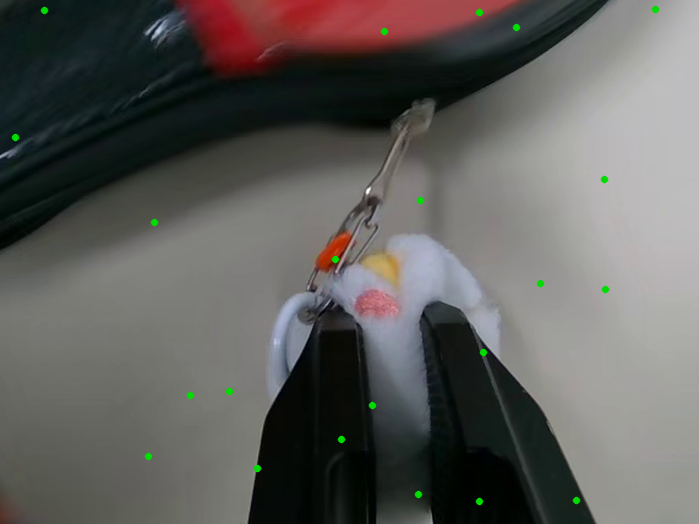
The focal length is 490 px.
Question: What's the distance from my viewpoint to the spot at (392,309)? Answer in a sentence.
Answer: The distance from the camera to the spot at (392,309) comes out to 8.1 centimeters.

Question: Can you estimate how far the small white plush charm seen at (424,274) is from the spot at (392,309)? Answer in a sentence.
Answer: Measured point to point, the spot at (392,309) and the small white plush charm seen at (424,274) are 1.0 centimeters apart.

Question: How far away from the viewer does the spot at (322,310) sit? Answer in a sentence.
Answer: The camera sees the spot at (322,310) at a depth of 9.2 centimeters.

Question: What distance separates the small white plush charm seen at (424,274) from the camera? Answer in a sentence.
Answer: The small white plush charm seen at (424,274) lies at roughly 8.7 centimeters from the camera.

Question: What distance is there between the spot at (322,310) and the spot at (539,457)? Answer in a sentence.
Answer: A string stretched from the spot at (322,310) to the spot at (539,457) would measure 4.5 centimeters.

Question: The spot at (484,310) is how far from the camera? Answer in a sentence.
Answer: Measured from the camera, the spot at (484,310) is 9.8 centimeters away.

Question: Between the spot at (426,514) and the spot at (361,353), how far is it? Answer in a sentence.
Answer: Taking depth into account, the spot at (361,353) and the spot at (426,514) are 2.5 centimeters apart.

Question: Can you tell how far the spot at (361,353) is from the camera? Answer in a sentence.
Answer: The z-distance from the camera to the spot at (361,353) is 7.5 centimeters.

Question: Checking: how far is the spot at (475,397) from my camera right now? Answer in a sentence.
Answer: In this image, the depth of the spot at (475,397) is roughly 6.6 centimeters.

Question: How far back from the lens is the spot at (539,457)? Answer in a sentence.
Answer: From the look of it, the spot at (539,457) is 6.1 centimeters from the camera.

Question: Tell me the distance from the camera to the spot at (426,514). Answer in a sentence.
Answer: The distance from the camera to the spot at (426,514) is 7.0 centimeters.

